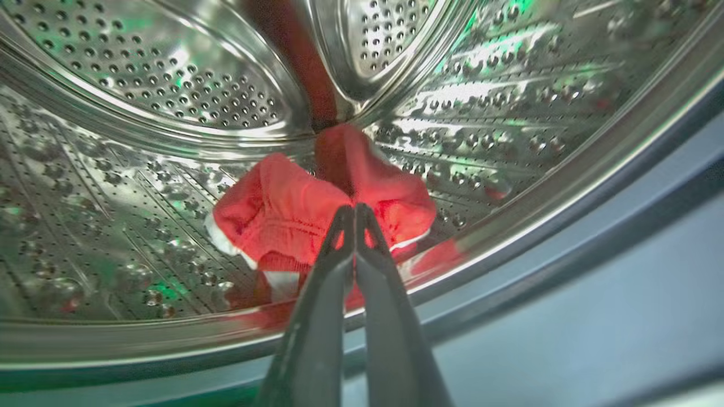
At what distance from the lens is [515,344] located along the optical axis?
0.479 ft

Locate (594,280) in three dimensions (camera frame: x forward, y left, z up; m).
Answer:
(0.134, -0.117, -0.041)

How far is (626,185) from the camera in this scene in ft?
0.420

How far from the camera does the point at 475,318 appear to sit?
15.7 cm

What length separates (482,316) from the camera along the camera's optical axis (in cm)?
15.7

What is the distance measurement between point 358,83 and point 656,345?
14.86 inches

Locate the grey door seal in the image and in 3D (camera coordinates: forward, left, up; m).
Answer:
(565, 294), at (0.141, -0.107, -0.051)

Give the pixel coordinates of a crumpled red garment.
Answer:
[283, 210]

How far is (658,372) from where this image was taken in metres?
0.108

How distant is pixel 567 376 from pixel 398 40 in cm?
36.4

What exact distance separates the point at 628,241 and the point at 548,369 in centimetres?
7.3

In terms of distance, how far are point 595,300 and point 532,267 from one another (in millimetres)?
31

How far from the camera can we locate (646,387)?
110 millimetres

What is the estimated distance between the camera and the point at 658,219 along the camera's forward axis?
0.388 ft

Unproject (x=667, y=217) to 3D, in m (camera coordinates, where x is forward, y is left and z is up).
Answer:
(0.115, -0.136, -0.009)

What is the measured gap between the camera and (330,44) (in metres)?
0.339
